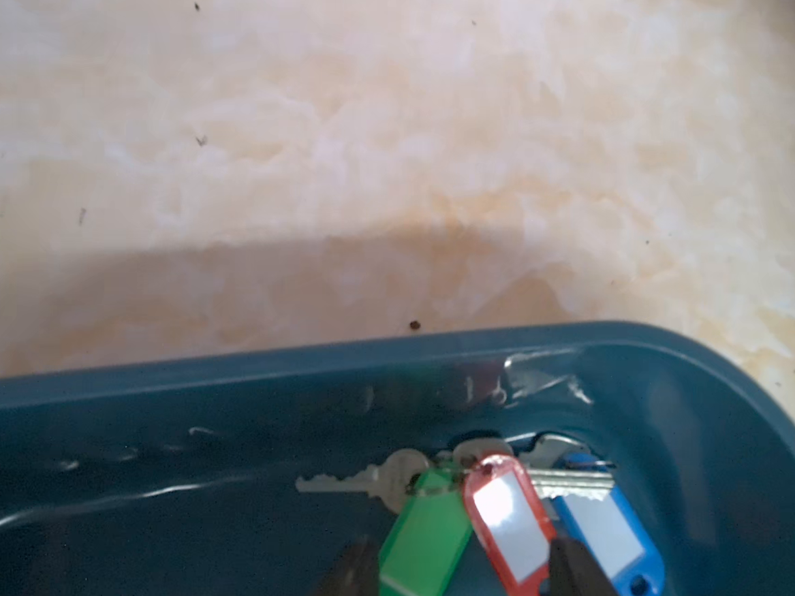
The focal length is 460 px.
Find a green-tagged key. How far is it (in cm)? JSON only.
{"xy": [423, 547], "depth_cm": 13.7}
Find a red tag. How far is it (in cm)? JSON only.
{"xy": [505, 510], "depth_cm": 14.3}
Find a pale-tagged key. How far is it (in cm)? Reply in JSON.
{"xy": [387, 482], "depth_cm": 14.5}
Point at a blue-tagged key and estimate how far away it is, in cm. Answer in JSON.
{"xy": [605, 524], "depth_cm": 15.0}
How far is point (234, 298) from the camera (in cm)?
16.1
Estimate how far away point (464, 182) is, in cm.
19.3
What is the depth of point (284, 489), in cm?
14.1
